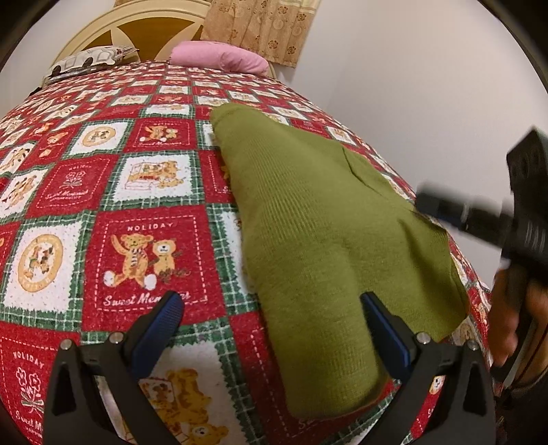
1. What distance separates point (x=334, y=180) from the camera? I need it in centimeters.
14
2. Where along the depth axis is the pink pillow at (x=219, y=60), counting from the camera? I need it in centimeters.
77
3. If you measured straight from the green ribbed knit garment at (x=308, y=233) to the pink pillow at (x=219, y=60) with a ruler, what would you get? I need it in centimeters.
113
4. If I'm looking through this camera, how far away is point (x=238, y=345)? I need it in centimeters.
10
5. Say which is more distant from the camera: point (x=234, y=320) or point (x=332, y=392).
point (x=234, y=320)
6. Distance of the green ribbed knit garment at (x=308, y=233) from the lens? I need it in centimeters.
11
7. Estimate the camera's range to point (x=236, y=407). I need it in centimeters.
8
